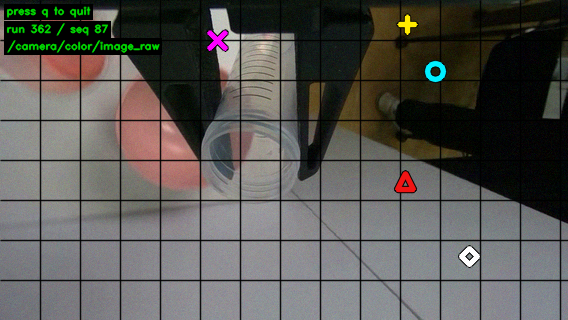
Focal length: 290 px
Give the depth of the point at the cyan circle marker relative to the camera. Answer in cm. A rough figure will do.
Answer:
Around 159 centimeters.
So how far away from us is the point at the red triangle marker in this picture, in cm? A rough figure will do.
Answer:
Around 61 centimeters.
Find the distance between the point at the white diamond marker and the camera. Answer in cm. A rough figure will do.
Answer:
Around 38 centimeters.
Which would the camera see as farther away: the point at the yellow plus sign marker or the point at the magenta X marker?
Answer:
The point at the yellow plus sign marker.
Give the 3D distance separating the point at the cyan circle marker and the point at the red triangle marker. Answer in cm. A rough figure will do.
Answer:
Around 127 centimeters.
